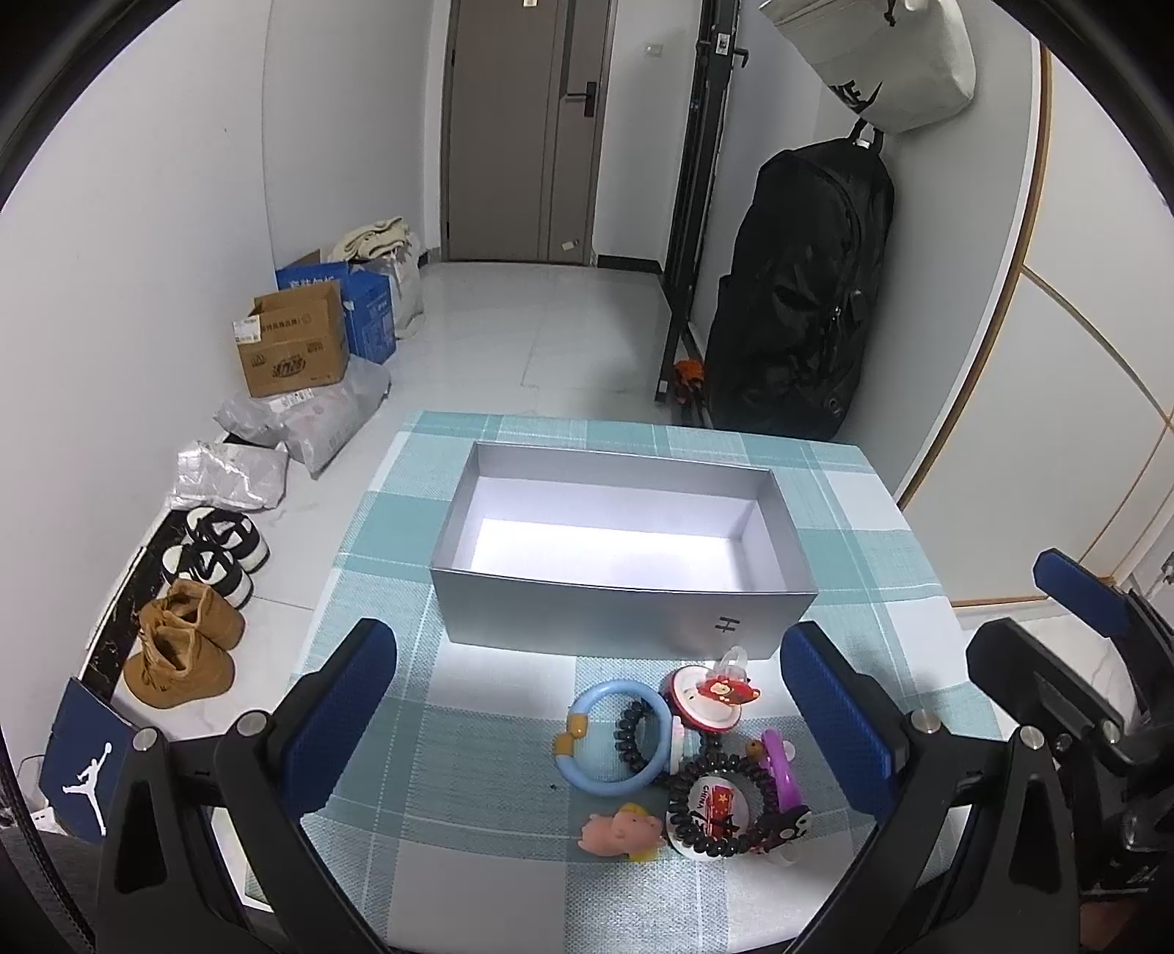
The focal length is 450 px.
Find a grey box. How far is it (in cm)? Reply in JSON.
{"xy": [560, 551], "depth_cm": 28.3}
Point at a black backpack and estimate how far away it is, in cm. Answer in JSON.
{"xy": [784, 356], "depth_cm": 50.1}
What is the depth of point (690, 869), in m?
0.148
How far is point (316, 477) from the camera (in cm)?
91.6
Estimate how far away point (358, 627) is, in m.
0.094
